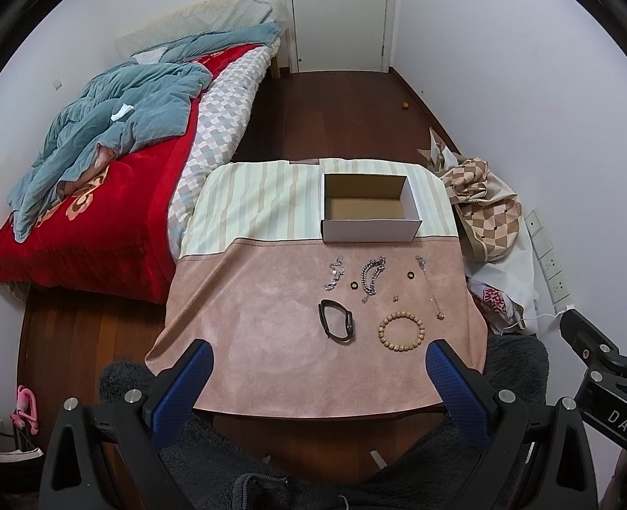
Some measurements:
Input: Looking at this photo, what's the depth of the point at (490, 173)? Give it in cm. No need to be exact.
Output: 86 cm
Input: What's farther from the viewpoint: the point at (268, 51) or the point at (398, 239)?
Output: the point at (268, 51)
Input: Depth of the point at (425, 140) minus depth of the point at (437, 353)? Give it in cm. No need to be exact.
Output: 128 cm
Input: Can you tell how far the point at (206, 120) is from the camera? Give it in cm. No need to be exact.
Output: 72 cm
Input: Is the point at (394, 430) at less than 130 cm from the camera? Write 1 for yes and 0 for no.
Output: 1
